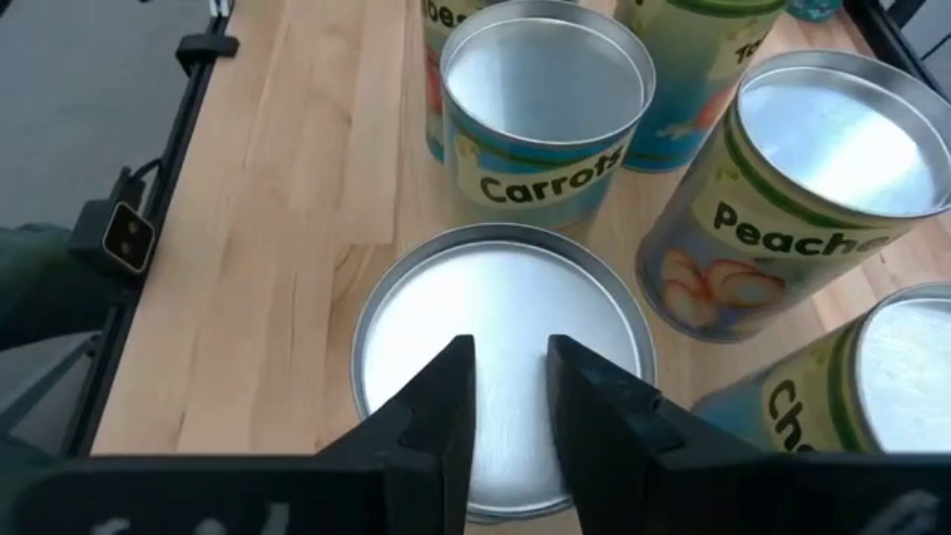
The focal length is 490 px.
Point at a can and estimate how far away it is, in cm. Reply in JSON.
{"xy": [818, 176], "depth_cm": 13.3}
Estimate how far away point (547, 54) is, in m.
0.15
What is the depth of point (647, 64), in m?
0.15
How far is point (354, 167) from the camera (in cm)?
43.7
